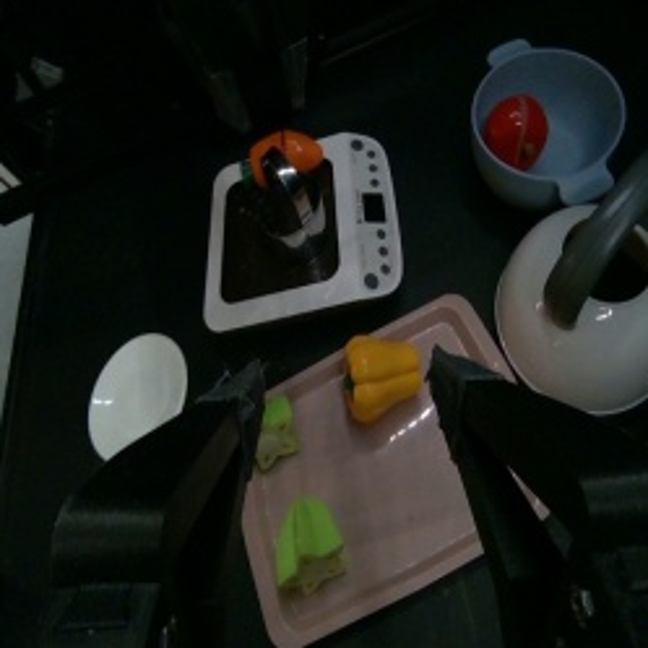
Give a pixel on a pink tray, and its distance along the optical axis in centimetres.
Answer: (412, 503), 30 centimeters
please estimate depth for pixel (225, 274)
(in centimetres) Roughly is fine.
Answer: Approximately 38 centimeters
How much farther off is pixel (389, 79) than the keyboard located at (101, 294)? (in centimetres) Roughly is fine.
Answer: No keyboard in view, so I can't say.
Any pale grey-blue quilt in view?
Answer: No
which one closer to camera, pixel (386, 48) or pixel (485, 318)?
Answer: Pixel (485, 318)
